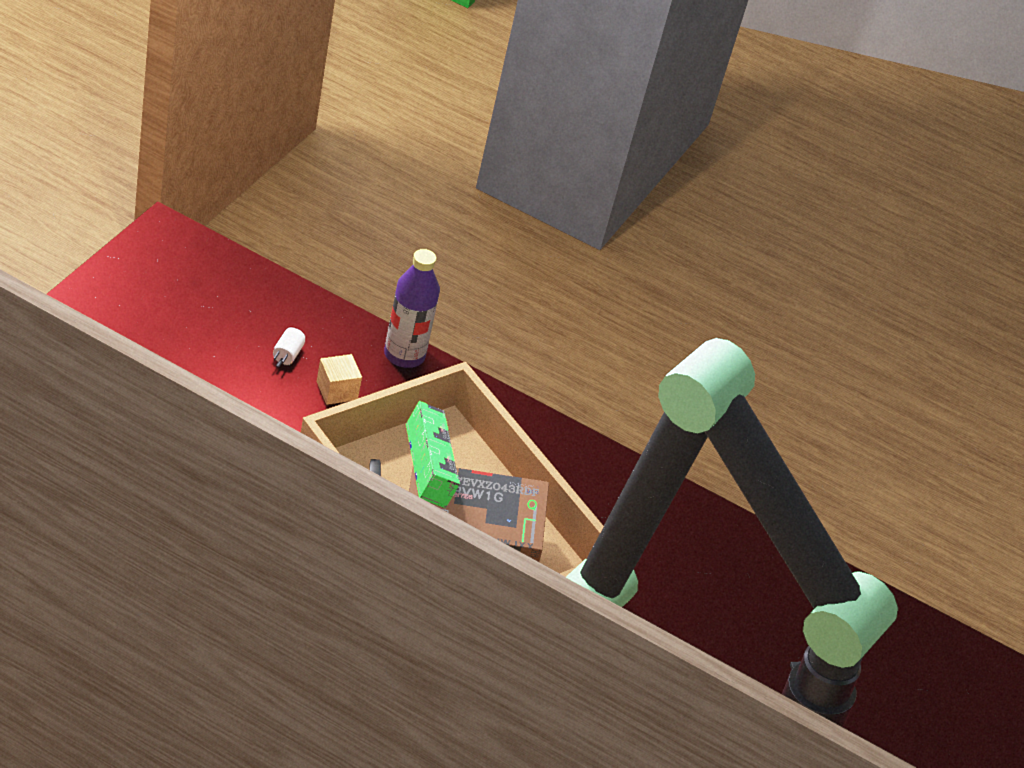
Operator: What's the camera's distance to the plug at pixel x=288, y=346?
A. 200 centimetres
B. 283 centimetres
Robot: B
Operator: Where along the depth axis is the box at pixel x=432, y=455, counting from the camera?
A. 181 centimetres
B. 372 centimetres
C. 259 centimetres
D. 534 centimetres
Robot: C
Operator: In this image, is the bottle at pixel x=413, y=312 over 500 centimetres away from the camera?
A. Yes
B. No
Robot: B
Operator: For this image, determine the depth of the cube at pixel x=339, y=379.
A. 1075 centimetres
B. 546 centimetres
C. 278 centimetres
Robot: C
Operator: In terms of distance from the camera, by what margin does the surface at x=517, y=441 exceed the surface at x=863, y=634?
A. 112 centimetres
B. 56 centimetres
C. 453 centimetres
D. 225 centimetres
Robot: B
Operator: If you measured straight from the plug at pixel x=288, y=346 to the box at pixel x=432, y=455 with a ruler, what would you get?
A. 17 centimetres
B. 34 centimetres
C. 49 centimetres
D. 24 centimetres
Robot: B
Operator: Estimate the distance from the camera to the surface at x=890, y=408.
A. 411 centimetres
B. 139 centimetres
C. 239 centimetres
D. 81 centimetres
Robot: A
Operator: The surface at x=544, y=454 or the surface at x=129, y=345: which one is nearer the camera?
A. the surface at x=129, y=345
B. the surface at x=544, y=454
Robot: A
